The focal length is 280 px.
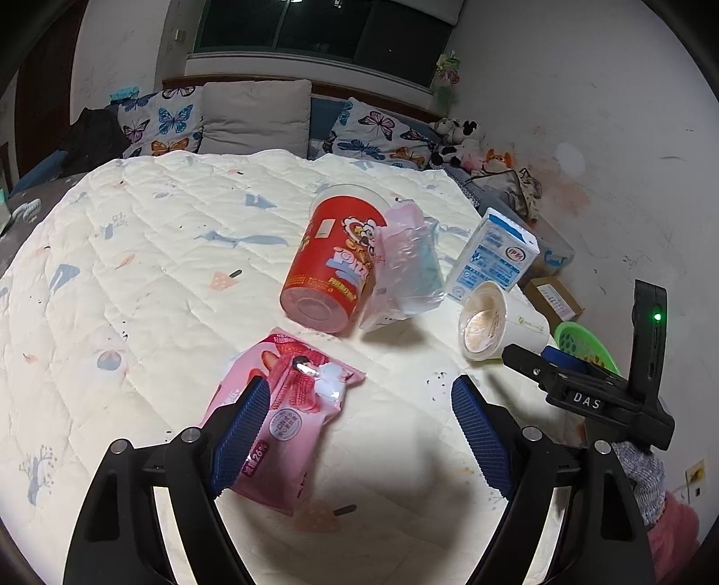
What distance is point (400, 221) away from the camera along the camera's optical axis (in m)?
0.19

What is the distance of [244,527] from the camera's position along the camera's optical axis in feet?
0.37

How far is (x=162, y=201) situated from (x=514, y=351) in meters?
0.44

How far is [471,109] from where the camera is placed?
1.40 meters

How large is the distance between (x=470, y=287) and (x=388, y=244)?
148mm

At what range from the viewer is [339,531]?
12.5 centimetres

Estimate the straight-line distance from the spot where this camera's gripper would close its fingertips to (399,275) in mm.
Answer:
76

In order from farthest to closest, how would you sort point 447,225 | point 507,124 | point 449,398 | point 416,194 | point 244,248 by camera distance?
point 507,124 > point 416,194 > point 447,225 > point 244,248 > point 449,398

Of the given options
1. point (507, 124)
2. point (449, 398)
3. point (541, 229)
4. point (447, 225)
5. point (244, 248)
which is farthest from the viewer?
point (507, 124)

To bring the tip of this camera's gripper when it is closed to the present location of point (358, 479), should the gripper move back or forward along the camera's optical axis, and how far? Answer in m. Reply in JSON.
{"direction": "forward", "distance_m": 0.023}

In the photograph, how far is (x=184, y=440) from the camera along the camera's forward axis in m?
0.07

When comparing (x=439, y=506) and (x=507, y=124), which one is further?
(x=507, y=124)

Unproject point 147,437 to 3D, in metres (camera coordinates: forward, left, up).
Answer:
(0.126, 0.138, -0.086)

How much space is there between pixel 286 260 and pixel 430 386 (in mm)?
183

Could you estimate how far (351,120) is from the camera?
4.102ft

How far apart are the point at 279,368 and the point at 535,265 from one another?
1.05 meters

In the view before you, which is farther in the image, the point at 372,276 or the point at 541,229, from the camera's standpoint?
the point at 541,229

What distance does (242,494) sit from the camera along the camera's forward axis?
0.11 meters

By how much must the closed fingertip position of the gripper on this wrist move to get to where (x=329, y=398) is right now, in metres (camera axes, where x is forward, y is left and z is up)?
(0.039, 0.018, -0.024)

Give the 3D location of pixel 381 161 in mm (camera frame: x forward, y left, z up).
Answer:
(1326, -120, 765)

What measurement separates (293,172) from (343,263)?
1.056ft

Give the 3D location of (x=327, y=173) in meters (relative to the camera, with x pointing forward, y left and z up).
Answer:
(0.457, 0.055, 0.239)

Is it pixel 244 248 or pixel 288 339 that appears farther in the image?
pixel 244 248

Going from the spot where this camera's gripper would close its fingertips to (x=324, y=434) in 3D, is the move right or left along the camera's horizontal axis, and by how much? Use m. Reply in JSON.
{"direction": "left", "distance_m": 0.022}

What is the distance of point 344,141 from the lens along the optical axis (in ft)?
4.25

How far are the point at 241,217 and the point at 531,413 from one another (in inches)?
15.43

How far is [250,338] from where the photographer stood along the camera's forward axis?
203mm
